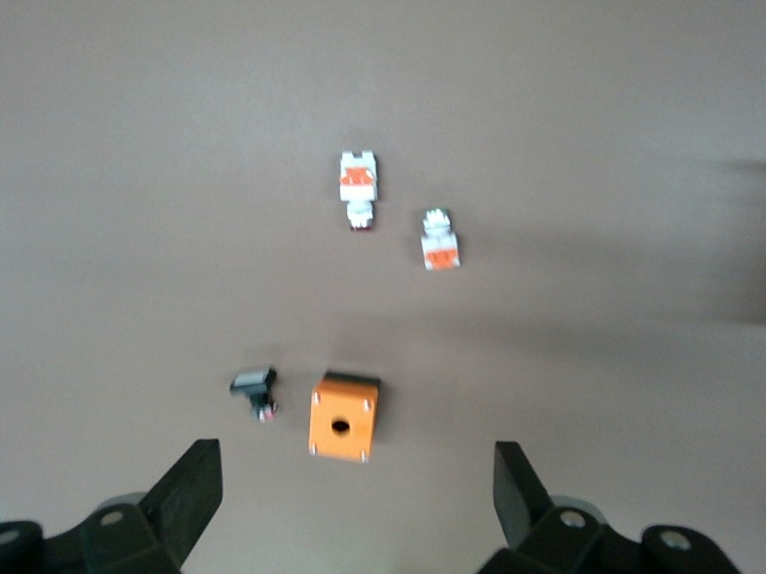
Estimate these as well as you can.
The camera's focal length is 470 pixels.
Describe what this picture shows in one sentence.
Two black gripper fingers reach in from the bottom over a plain greyish surface holding an orange box-like part, two small white and orange parts, and a small black part with a pale top.
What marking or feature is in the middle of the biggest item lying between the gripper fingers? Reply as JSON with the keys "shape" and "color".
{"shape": "round", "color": "black"}
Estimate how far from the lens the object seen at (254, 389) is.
56.4 centimetres
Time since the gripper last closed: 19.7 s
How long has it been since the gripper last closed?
19.7 s
